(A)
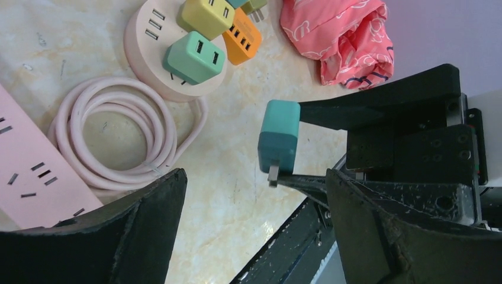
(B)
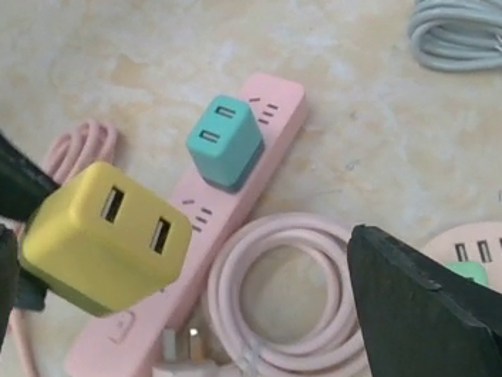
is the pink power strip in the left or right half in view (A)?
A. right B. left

B. left

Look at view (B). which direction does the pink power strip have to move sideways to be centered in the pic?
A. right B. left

A. right

